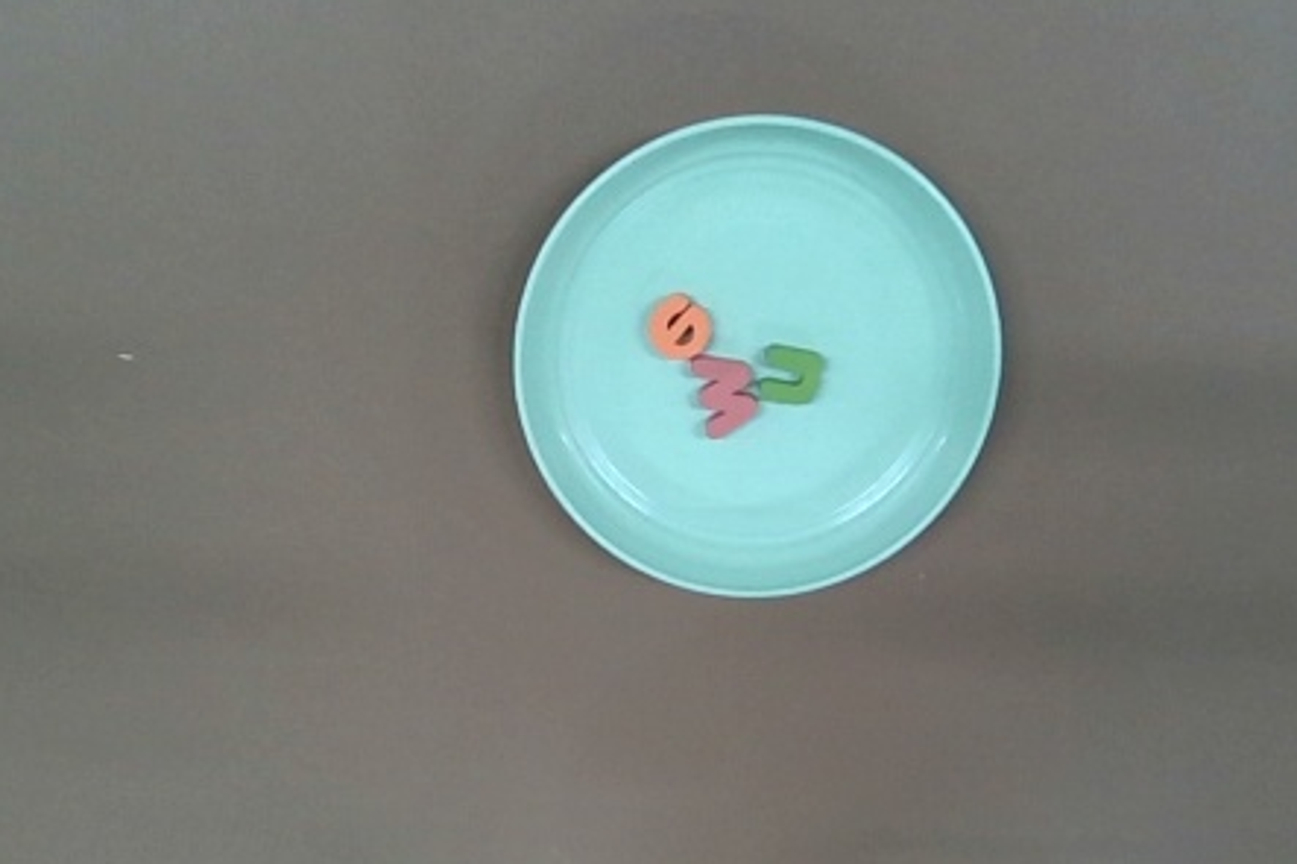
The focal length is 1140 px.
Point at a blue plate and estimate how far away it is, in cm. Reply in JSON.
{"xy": [800, 229], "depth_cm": 45.6}
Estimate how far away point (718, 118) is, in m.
0.445
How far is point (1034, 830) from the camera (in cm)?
58.2
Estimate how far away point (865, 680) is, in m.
0.548
